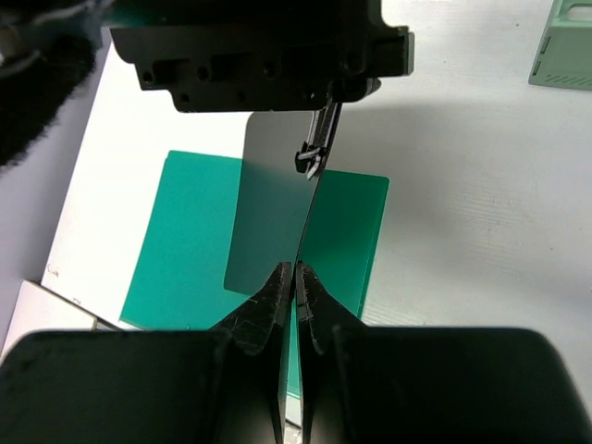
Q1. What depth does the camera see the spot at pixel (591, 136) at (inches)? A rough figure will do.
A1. 12 inches

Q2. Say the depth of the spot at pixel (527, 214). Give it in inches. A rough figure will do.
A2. 13 inches

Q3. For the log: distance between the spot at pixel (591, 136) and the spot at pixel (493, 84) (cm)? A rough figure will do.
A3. 10 centimeters

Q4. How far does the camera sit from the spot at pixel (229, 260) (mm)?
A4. 439 millimeters

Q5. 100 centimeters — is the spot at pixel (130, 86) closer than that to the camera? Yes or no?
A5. yes

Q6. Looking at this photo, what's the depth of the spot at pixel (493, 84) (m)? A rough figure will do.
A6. 0.35 meters

